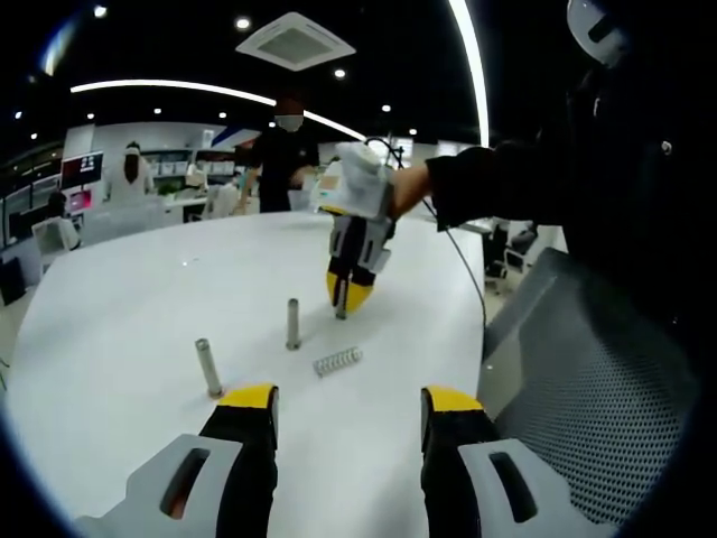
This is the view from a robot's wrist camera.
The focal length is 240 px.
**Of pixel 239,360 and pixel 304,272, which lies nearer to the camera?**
pixel 239,360

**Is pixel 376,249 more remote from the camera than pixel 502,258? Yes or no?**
no

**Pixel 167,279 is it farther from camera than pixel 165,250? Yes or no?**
no

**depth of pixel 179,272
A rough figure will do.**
397 mm

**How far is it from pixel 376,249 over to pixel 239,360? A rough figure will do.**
198 mm

